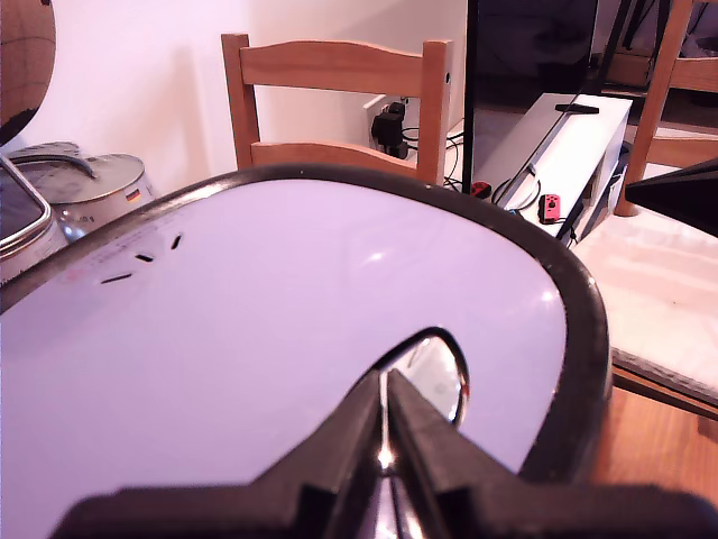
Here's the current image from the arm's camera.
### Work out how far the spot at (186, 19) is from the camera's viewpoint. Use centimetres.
70.5 cm.

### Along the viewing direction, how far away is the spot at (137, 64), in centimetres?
66.8 cm.

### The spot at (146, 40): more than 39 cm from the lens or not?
Yes.

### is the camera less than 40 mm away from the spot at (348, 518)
No.

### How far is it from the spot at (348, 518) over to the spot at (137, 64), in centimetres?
72.3 cm.

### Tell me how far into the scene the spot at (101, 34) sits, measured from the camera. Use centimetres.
61.8 cm.

